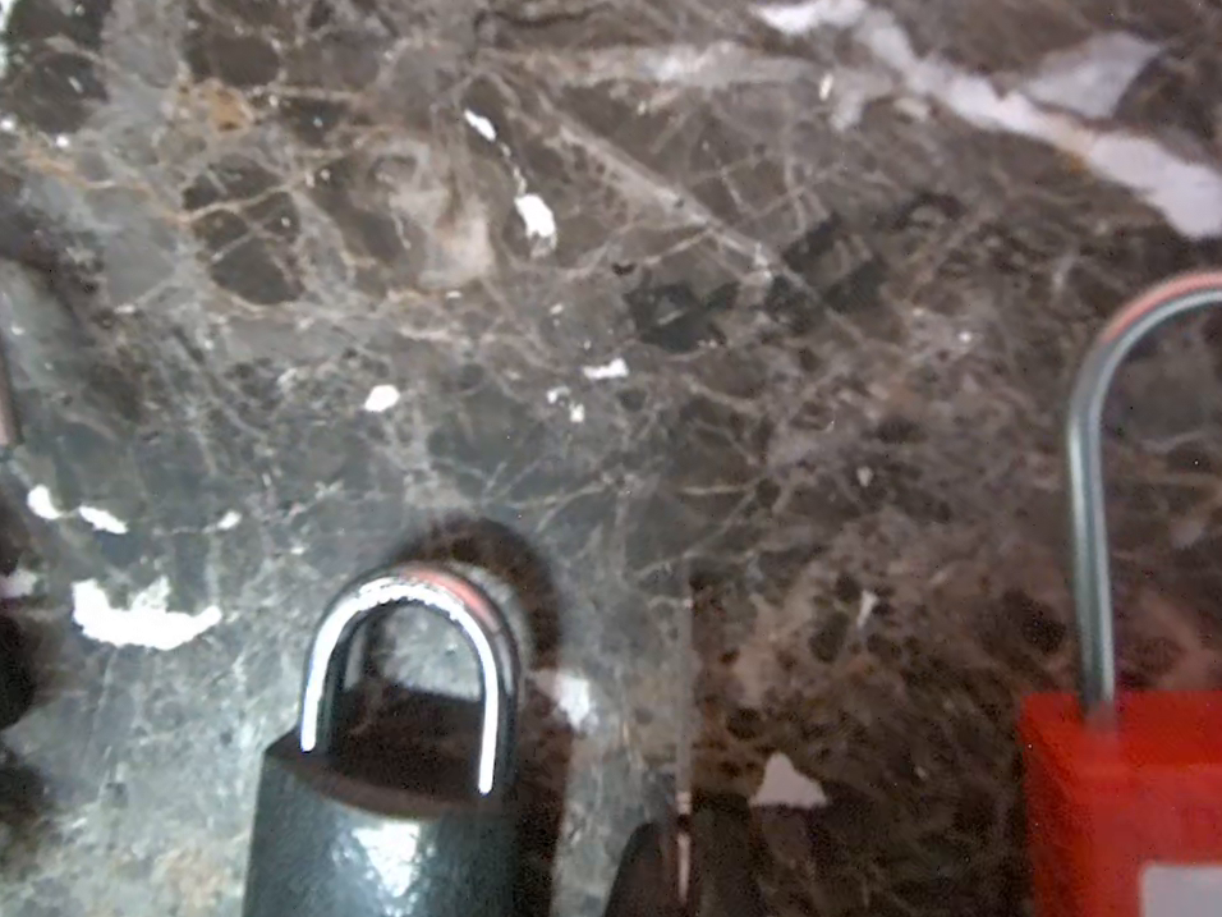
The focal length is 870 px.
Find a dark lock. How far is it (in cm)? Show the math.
Location: (382, 846)
Edge pixels: (259, 795), (516, 829)
Span in the image = √((516 - 259)² + (829 - 795)²) = 259 px
True span ≈ 3.0 cm
Depth = focal length · true span / span in the image = 870 · 3.0 / 259 = 10.1 cm
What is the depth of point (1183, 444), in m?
0.096
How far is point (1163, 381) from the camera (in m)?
0.096
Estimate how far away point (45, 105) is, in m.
0.116
